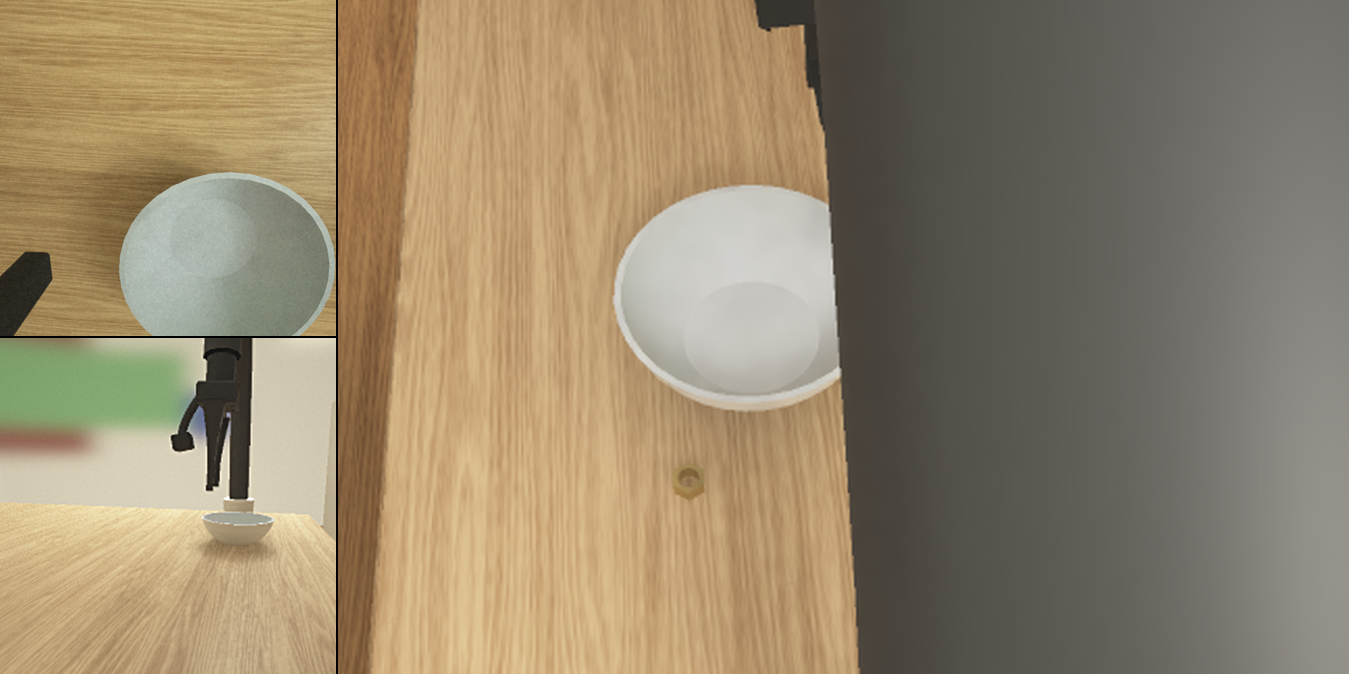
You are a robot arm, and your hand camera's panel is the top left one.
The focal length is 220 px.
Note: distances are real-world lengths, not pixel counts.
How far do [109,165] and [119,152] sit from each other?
12 mm

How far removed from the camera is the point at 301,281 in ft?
0.442

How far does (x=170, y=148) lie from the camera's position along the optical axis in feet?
0.487

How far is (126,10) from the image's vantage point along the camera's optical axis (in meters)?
0.131

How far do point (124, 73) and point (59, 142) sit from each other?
0.214 ft

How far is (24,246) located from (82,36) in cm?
15.7

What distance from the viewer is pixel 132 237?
4.74 inches

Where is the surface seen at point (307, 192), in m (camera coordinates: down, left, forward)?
(0.017, -0.095, 0.152)

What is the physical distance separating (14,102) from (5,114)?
11 mm

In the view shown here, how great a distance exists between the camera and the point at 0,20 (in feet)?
0.441

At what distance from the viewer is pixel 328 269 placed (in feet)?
0.391

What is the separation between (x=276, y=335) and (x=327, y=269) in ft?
0.168

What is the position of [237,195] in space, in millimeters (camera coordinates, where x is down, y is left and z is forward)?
(18, -45, 144)

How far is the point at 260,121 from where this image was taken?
0.143m

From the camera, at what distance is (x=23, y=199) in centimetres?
16.0

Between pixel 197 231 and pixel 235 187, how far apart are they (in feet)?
0.145

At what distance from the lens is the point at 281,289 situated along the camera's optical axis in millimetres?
143

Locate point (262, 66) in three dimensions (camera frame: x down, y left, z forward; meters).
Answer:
(-0.063, -0.058, 0.136)
